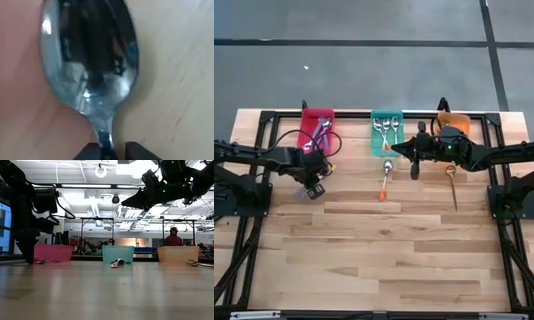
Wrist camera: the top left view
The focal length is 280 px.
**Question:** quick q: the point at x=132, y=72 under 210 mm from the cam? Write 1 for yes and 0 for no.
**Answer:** 1

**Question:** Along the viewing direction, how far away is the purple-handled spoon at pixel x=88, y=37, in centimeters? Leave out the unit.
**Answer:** 9.0

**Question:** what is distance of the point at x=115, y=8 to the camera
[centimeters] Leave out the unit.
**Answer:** 9.1

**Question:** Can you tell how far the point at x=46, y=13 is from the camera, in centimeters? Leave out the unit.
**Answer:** 9.2

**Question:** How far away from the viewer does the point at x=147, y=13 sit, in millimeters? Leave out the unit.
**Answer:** 104

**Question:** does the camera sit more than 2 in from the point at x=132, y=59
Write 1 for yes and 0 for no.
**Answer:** 1

